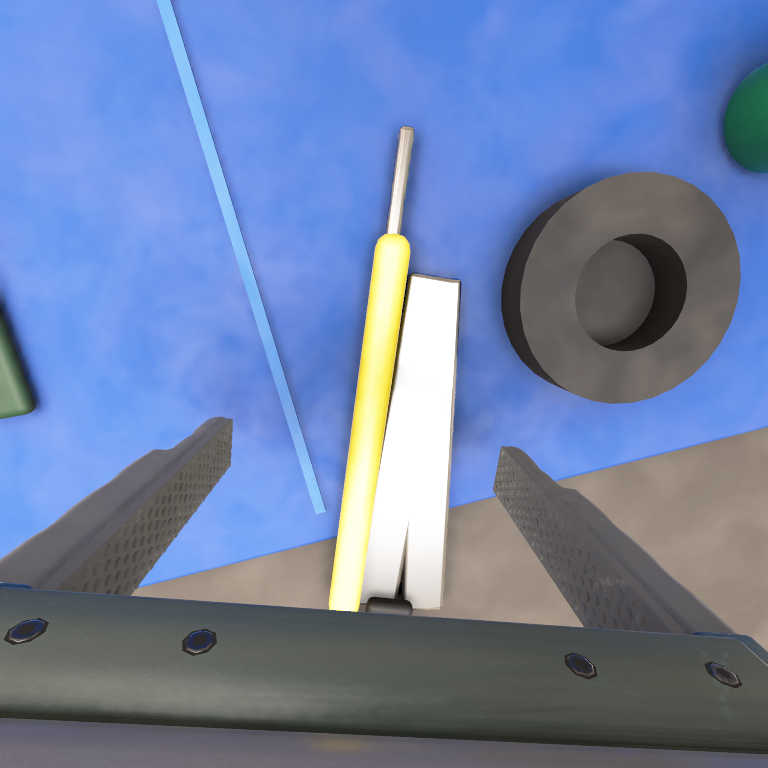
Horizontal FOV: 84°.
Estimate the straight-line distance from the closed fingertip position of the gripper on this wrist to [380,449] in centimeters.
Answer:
2.4

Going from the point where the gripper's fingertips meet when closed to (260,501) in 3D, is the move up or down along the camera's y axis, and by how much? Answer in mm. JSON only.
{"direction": "down", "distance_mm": 34}

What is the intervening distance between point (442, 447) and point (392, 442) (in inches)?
1.13

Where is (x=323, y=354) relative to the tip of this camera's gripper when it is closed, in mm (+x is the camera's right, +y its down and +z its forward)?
(-25, -51, 25)

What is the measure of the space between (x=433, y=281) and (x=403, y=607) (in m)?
0.188

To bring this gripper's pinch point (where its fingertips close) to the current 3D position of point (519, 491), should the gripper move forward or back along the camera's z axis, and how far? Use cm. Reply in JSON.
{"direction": "back", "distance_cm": 2.5}

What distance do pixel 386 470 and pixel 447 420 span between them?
45 millimetres

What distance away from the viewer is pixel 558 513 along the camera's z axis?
0.479 ft

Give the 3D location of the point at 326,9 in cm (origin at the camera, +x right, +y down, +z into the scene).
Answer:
(-2.7, -17.5, 19.8)

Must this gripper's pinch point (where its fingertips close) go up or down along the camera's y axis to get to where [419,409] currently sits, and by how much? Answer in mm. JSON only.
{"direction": "up", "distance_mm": 21}

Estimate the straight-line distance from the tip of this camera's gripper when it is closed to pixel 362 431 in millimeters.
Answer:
20

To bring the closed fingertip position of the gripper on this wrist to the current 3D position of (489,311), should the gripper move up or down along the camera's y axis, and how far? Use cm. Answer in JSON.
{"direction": "up", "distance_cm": 7.4}

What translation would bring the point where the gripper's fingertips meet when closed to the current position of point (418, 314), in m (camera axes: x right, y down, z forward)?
(0.026, -0.071, 0.018)

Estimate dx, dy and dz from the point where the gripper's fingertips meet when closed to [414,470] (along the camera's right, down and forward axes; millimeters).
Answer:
(25, 15, 36)

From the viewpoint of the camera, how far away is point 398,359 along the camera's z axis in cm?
22.8

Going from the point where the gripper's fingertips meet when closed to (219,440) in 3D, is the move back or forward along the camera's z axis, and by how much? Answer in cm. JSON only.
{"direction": "back", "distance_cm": 2.7}

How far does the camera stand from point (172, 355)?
22.6cm

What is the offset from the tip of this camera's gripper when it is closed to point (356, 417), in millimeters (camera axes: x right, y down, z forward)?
(-7, -17, 19)

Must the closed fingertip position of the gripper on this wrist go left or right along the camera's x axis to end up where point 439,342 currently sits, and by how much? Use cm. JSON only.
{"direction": "right", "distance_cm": 3.8}

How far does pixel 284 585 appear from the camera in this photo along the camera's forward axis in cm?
26.5
